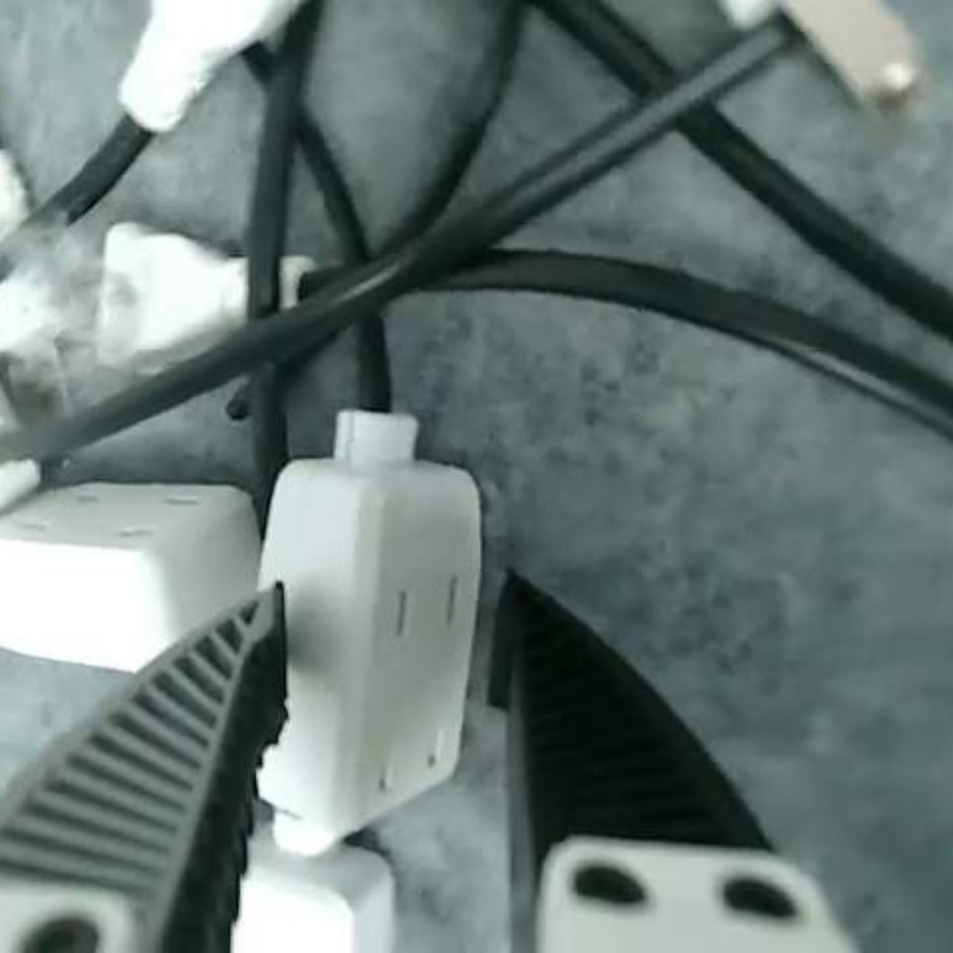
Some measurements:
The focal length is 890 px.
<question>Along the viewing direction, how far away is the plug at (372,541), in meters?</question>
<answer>Approximately 0.116 m.</answer>
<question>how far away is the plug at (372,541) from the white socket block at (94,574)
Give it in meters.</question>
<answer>Approximately 0.047 m.</answer>
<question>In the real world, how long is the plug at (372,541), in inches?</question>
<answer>Approximately 2.2 in.</answer>
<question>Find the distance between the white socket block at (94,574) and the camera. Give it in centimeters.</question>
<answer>Approximately 13.5 cm.</answer>
